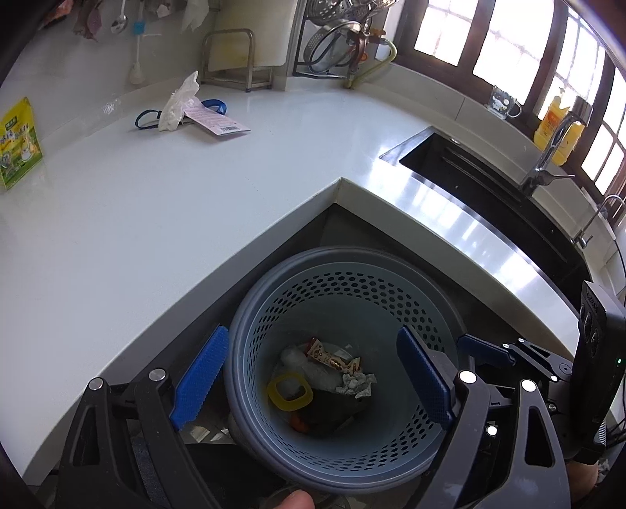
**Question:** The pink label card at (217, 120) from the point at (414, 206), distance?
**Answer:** 29.5 centimetres

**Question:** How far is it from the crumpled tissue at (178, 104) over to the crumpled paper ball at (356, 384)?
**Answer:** 54.6 centimetres

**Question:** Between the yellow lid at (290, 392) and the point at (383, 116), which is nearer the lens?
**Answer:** the yellow lid at (290, 392)

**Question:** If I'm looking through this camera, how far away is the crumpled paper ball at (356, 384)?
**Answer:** 38.3 centimetres

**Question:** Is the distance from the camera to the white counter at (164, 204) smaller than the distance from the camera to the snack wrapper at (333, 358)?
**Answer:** yes

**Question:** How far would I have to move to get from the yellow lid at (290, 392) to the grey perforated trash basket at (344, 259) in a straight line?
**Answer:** 27.0 centimetres

